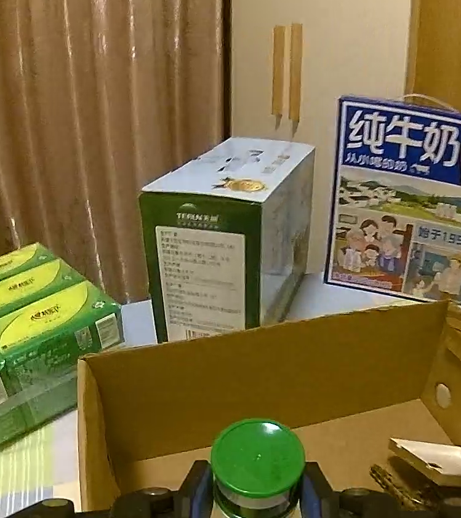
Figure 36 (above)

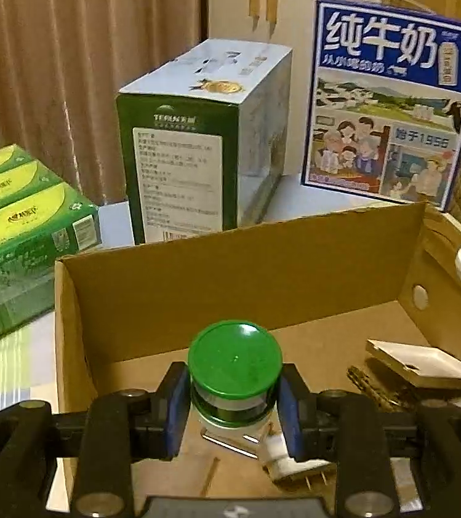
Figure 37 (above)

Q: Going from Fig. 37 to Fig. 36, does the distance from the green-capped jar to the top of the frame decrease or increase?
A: increase
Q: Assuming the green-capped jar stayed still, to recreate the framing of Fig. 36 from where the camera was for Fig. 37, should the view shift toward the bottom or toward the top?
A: toward the top
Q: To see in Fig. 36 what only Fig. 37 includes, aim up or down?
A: down
